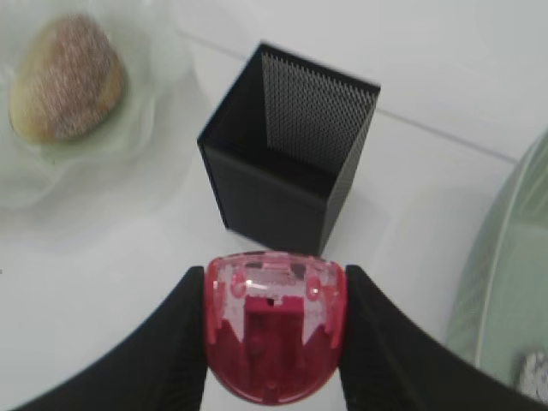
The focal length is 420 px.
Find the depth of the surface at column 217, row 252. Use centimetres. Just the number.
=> 29.5
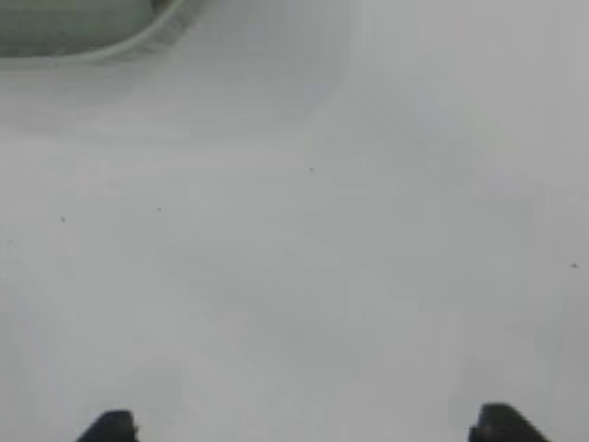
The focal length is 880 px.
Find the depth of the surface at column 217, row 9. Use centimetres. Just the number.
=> 31.0
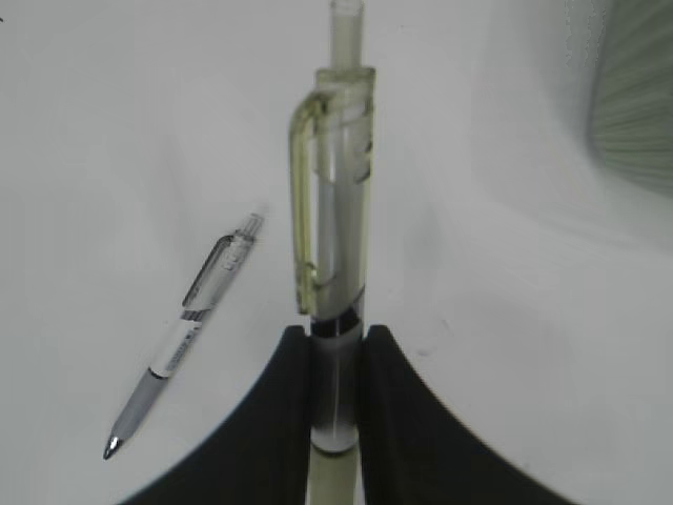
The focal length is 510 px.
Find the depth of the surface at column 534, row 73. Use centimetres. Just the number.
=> 25.5
